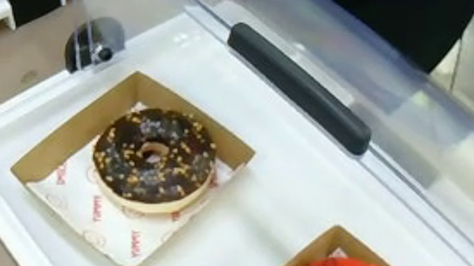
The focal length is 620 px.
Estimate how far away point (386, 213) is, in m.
0.485
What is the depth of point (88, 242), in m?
0.446
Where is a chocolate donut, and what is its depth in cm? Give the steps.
Position in the image: (157, 154)
Edge pixels: (93, 161), (214, 161)
Apparent size = 214 - 93 = 121 px
Physical size ≈ 9.2 cm
Depth = focal length · physical size / apparent size = 620 · 9.2 / 121 = 47.1 cm
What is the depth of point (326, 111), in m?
0.281
